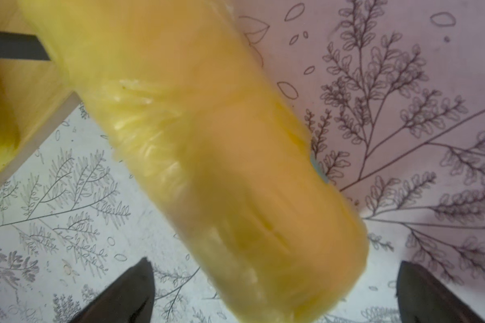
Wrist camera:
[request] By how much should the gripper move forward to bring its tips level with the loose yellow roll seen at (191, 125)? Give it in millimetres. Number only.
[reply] 10
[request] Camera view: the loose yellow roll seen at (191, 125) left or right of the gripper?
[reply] left
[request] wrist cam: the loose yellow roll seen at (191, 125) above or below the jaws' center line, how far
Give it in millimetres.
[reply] 52 up
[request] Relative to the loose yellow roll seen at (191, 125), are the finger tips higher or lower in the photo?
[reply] lower
